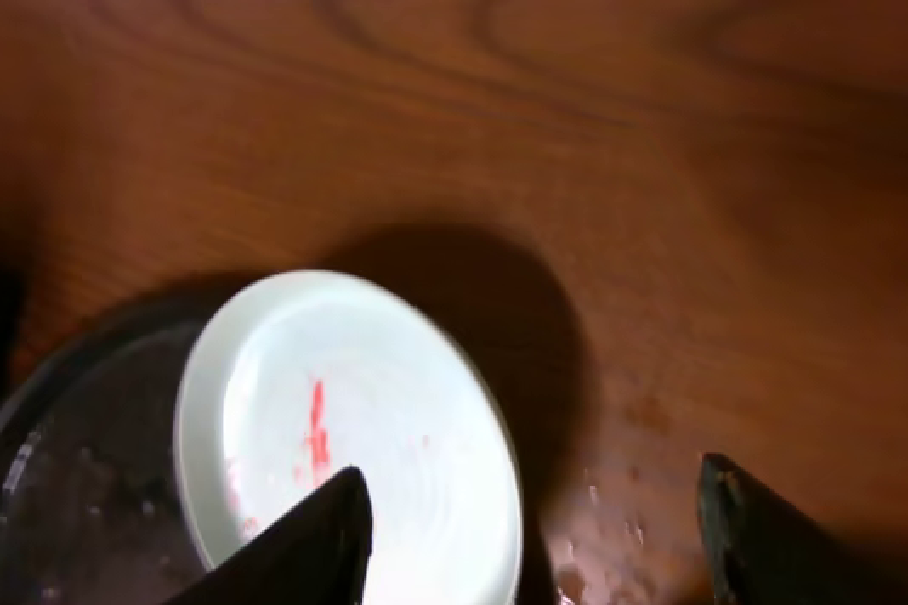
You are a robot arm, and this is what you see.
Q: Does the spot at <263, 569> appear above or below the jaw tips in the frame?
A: below
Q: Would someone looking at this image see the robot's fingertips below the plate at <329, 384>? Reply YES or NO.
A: YES
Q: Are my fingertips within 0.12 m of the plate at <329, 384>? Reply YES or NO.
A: NO
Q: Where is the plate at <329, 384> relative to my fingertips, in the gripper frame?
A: left: 0.092 m, down: 0.073 m, forward: 0.151 m
